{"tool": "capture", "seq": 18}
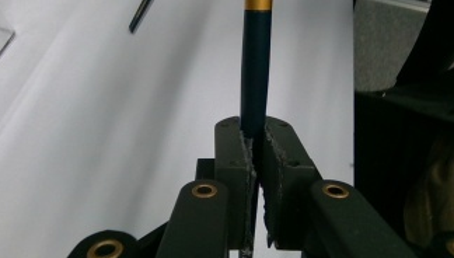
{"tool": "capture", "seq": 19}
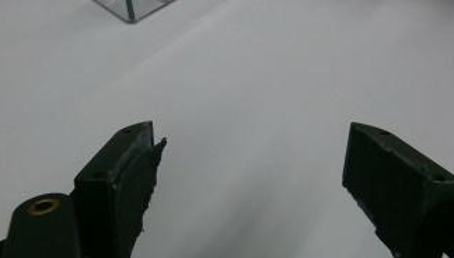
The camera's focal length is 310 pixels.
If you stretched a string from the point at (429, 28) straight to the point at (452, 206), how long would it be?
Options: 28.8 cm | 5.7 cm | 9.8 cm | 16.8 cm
28.8 cm
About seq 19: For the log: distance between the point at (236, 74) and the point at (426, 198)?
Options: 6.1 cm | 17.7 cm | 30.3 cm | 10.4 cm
17.7 cm
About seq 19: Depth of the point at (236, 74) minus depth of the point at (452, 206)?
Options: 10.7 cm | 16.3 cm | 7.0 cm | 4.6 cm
16.3 cm
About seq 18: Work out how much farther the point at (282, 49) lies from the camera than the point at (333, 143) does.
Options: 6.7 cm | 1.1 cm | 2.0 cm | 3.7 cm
3.7 cm
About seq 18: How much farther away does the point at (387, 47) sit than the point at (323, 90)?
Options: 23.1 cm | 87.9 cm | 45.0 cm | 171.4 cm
87.9 cm
